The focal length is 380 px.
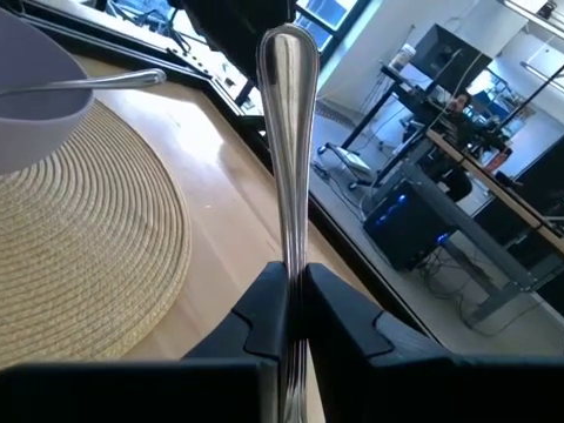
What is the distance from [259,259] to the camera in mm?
359

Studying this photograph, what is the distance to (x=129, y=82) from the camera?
0.864 feet

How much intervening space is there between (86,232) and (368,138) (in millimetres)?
4132

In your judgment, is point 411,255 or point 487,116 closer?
point 411,255

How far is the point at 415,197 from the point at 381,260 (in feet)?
1.74

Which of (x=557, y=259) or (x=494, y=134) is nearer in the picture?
(x=557, y=259)

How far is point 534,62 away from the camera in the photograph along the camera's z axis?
4.57 metres

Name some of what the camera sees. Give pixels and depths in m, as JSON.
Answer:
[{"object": "slim metal utensil", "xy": [284, 140], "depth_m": 0.116}]

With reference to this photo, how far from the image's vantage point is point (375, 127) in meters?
4.09

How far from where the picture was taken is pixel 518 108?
3.74m

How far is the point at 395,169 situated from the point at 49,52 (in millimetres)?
3447

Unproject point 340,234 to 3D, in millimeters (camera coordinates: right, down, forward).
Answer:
(70, 28, 471)

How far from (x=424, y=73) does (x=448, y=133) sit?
0.55 meters

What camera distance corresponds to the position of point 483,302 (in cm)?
311.2

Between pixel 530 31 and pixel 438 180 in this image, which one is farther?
pixel 530 31

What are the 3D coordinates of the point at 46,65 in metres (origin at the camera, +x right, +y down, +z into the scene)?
(-0.168, -0.105, 0.263)

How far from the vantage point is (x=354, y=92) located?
17.200 ft

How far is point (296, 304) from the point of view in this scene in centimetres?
9.9
